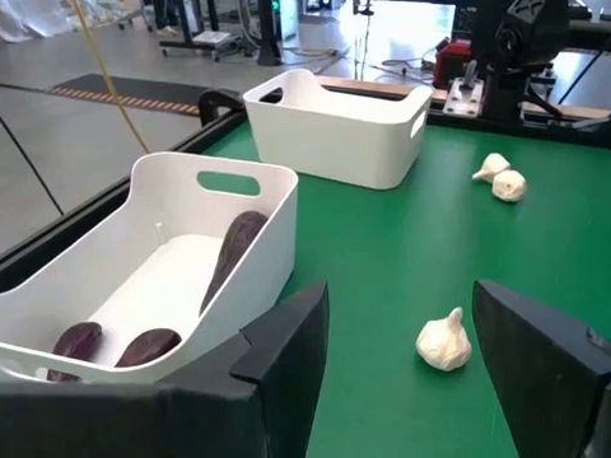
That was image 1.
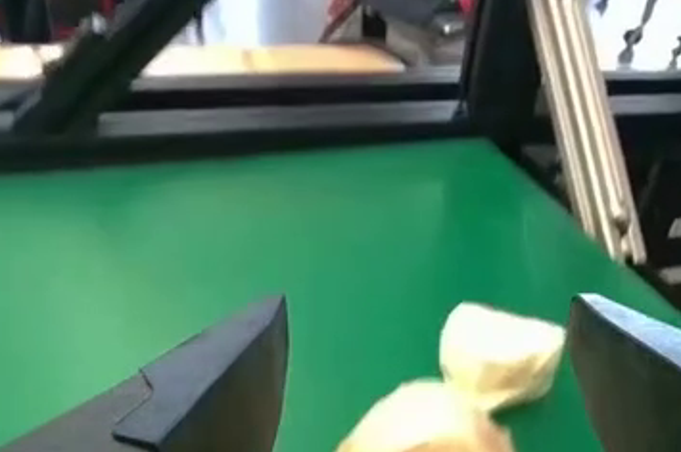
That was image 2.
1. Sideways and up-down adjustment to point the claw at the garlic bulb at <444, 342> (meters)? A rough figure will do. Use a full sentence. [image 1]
To face the garlic bulb at <444, 342> head-on, the hand should translate 0.04 metres to the right and 0.10 metres down.
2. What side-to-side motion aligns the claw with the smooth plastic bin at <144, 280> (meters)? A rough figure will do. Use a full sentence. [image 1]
Measured sideways from the fingers, the position of the smooth plastic bin at <144, 280> is 0.19 metres to the left.
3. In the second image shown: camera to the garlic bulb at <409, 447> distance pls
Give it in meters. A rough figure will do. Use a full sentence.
The garlic bulb at <409, 447> lies at roughly 0.12 metres from the camera.
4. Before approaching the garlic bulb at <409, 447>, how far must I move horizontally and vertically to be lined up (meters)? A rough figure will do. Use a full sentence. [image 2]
In the plane at right angles to the fingers, the tool must move to align with the garlic bulb at <409, 447> by 0.00 metres to the left and 0.03 metres down.
